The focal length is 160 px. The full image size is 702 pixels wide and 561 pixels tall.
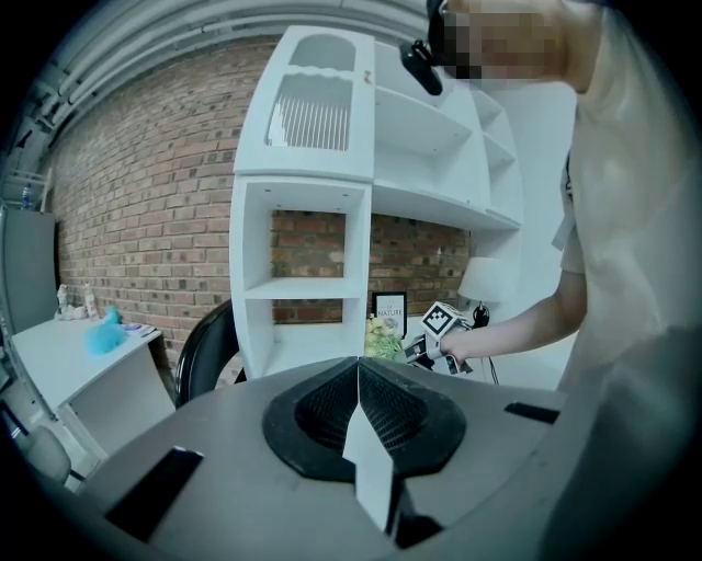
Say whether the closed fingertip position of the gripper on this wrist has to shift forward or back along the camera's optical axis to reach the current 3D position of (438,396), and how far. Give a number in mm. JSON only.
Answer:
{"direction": "back", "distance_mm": 55}

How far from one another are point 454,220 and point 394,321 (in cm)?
48.6

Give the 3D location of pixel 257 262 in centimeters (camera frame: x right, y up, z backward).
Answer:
(-25.1, 4.2, -38.9)

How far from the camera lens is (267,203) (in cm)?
41.7

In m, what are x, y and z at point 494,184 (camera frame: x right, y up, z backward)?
(0.659, 0.448, -0.584)

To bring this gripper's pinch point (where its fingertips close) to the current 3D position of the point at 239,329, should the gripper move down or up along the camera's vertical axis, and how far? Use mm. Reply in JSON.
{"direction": "down", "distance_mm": 57}

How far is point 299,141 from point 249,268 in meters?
0.30

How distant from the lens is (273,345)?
20.68 inches

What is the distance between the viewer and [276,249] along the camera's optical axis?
58.7 cm

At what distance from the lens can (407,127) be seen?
18.07 inches

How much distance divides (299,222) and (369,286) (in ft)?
1.26

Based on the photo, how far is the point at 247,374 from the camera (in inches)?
12.98

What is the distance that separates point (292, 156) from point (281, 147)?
0.03m

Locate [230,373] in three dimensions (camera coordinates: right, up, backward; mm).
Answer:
(-571, -435, -596)

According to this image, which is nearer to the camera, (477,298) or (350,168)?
(350,168)

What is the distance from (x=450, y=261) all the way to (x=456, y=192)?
38.0 centimetres

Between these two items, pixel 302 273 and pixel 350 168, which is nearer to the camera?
pixel 350 168

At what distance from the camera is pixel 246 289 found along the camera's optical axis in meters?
0.32

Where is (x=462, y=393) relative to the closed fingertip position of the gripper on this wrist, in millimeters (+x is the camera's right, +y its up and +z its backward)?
(38, 4, 55)

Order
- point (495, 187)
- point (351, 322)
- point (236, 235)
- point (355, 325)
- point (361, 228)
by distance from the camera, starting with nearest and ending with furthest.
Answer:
point (236, 235) < point (361, 228) < point (355, 325) < point (351, 322) < point (495, 187)

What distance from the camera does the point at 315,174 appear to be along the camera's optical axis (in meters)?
0.30

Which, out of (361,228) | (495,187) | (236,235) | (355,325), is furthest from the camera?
(495,187)

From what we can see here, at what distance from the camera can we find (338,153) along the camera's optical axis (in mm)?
301

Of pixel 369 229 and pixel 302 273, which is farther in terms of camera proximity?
pixel 302 273

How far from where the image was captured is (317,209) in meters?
0.52

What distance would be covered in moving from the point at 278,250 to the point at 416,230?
60.3 centimetres

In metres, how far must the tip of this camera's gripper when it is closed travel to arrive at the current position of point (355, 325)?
0.31
